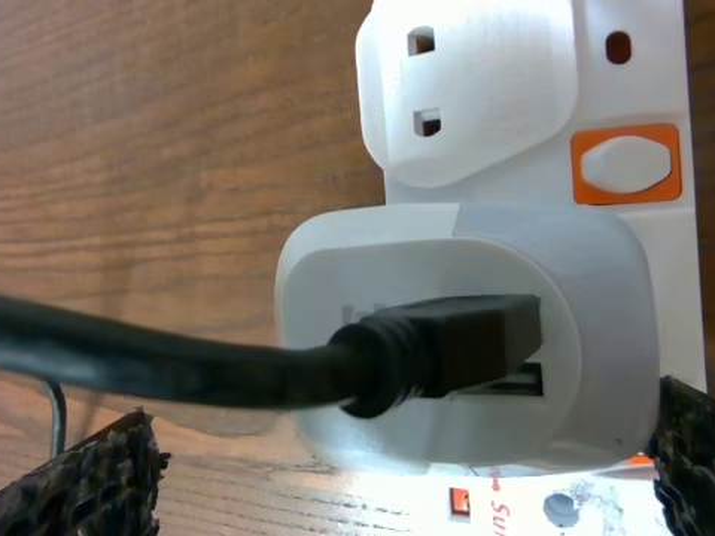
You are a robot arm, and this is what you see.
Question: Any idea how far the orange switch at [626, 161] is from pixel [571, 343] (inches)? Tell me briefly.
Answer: About 1.8 inches.

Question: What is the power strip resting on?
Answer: The power strip is on a brown wood-grain surface.

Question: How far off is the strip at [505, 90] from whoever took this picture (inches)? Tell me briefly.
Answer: Roughly 3.9 inches from the viewpoint.

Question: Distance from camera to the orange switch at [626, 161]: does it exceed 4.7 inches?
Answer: no

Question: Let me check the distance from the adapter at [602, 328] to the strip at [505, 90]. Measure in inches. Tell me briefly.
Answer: roughly 2.2 inches

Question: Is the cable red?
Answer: No, it's black.

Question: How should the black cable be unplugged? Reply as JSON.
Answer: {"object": "black cable", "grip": "the rigid connector, not the cord", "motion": "pull straight out of the port", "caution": "hold the adapter steady"}

